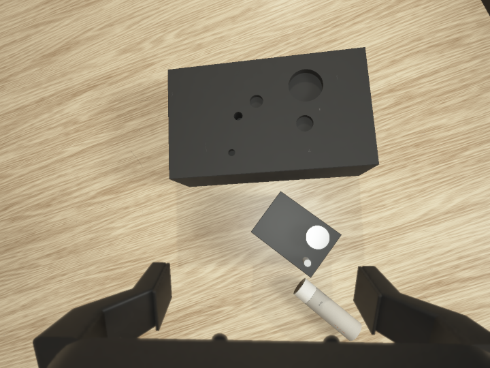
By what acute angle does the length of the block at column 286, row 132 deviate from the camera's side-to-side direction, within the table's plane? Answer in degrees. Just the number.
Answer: 3
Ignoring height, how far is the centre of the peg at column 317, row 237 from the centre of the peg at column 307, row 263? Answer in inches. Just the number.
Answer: 1
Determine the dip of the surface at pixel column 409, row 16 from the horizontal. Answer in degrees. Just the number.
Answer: 0
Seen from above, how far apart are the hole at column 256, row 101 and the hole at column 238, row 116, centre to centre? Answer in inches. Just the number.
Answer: 1
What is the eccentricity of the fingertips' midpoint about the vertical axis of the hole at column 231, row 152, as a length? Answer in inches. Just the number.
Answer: 4
